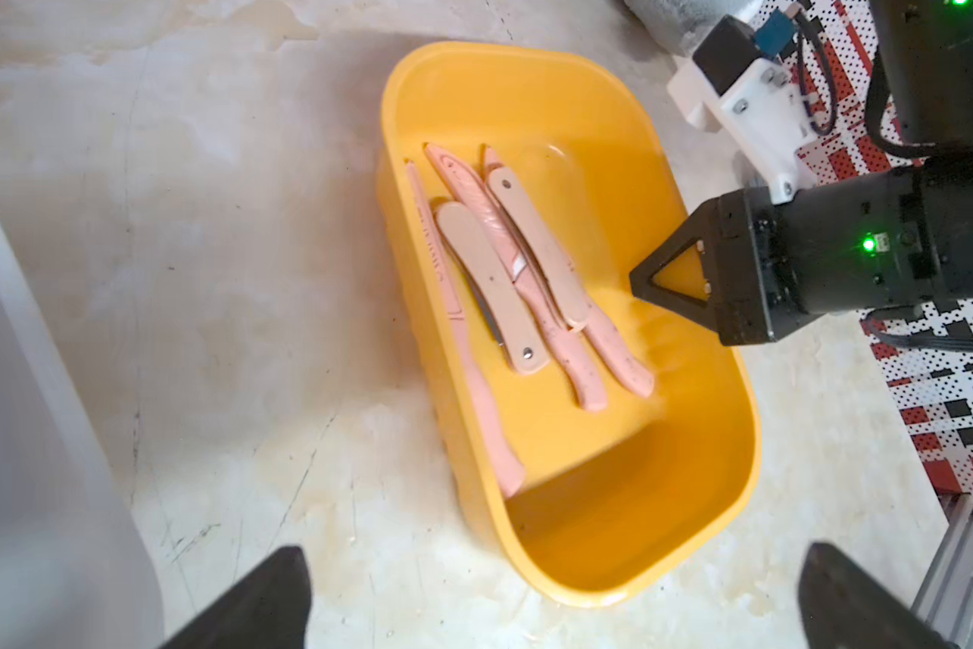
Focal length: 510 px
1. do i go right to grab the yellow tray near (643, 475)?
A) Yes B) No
A
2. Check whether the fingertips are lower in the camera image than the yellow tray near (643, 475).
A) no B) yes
B
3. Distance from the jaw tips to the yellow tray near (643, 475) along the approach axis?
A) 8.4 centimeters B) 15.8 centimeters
B
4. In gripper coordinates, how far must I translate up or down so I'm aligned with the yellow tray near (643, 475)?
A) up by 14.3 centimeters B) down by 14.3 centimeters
B
